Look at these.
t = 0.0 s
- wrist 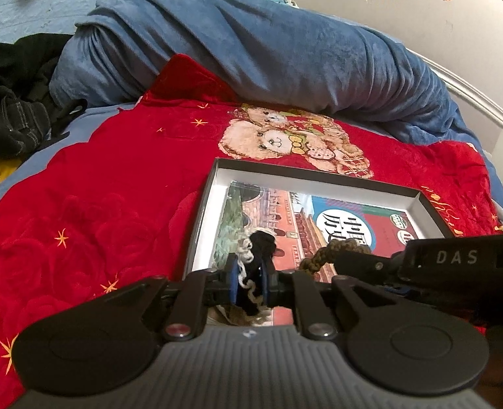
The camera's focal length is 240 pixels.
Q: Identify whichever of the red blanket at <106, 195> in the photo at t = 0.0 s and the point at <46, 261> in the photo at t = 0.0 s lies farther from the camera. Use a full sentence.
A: From the camera's viewpoint, the farther of the red blanket at <106, 195> in the photo at t = 0.0 s and the point at <46, 261> in the photo at t = 0.0 s is the red blanket at <106, 195> in the photo at t = 0.0 s.
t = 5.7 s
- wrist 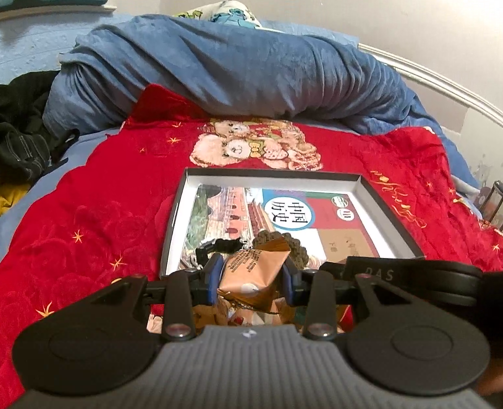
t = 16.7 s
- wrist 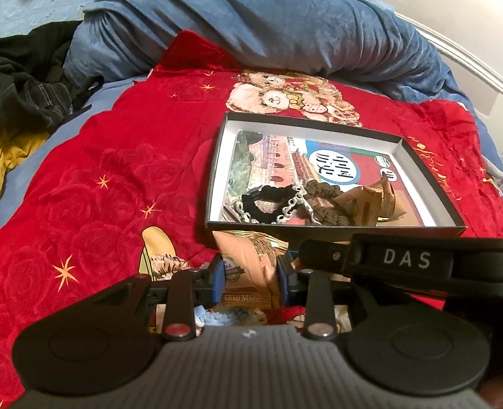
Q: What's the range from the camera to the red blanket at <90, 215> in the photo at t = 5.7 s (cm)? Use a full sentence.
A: Measured from the camera, the red blanket at <90, 215> in the photo at t = 5.7 s is 29.1 centimetres away.
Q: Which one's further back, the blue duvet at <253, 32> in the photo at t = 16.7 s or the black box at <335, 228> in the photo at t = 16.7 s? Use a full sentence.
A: From the camera's viewpoint, the farther of the blue duvet at <253, 32> in the photo at t = 16.7 s and the black box at <335, 228> in the photo at t = 16.7 s is the blue duvet.
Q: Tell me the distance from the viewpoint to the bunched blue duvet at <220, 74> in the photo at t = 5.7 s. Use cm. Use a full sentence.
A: The bunched blue duvet at <220, 74> in the photo at t = 5.7 s has a depth from the camera of 57.2 centimetres.
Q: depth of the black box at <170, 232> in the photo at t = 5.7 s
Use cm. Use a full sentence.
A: From the look of it, the black box at <170, 232> in the photo at t = 5.7 s is 27.8 centimetres from the camera.
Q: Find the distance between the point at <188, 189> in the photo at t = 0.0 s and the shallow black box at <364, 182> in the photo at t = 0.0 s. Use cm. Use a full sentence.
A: The 3D distance between the point at <188, 189> in the photo at t = 0.0 s and the shallow black box at <364, 182> in the photo at t = 0.0 s comes to 23.5 centimetres.
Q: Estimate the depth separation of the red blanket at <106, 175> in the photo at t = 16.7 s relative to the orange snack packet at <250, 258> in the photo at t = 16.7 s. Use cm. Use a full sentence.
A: Relative to the orange snack packet at <250, 258> in the photo at t = 16.7 s, the red blanket at <106, 175> in the photo at t = 16.7 s is further back by 12.7 centimetres.
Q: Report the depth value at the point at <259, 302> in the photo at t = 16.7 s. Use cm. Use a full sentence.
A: The distance from the camera to the point at <259, 302> in the photo at t = 16.7 s is 13.5 centimetres.
